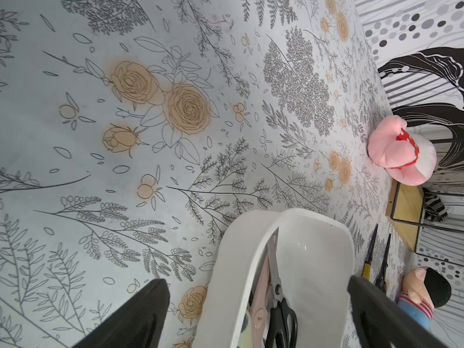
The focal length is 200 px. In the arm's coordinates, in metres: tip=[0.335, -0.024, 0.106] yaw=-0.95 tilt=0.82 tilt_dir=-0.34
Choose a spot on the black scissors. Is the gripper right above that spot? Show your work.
Black scissors: pixel (279, 334)
Going straight down, the gripper lands at: (182, 235)
Offset right in the picture ≈ 0.093 m
Offset up in the picture ≈ -0.114 m
Picture right, in the arm's axes = (cos(yaw), sin(yaw)) = (cos(-0.95), sin(-0.95)) = (0.582, -0.813)
Picture up, in the arm's axes = (-sin(yaw), cos(yaw)) = (0.813, 0.582)
Move = offset right × picture right + offset up × picture up = 0.093 × (0.582, -0.813) + (-0.114) × (0.813, 0.582) = (-0.039, -0.142) m
Target = tip + move = (0.335, -0.024) + (-0.039, -0.142) = (0.296, -0.166) m
Length of the move = √((-0.039)² + (-0.142)²) = 0.147 m
Lined up (within 0.02 m)? 0.147 ≥ 0.02, so no
